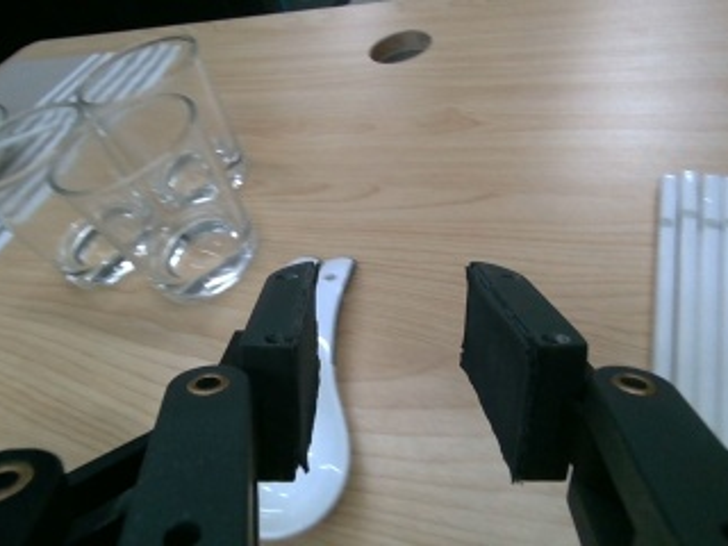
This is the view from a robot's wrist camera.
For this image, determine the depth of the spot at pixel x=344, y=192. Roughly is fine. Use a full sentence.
From the viewpoint of this photo, the spot at pixel x=344, y=192 is 12 in away.
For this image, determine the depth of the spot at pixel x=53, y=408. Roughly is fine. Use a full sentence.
From the viewpoint of this photo, the spot at pixel x=53, y=408 is 10 in away.
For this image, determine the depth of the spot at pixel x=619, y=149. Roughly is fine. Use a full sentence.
From the viewpoint of this photo, the spot at pixel x=619, y=149 is 10 in away.
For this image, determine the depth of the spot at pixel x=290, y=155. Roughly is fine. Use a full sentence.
From the viewpoint of this photo, the spot at pixel x=290, y=155 is 13 in away.
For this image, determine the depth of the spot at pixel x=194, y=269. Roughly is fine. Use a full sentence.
From the viewpoint of this photo, the spot at pixel x=194, y=269 is 10 in away.
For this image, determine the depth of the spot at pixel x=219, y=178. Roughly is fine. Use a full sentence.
From the viewpoint of this photo, the spot at pixel x=219, y=178 is 9 in away.
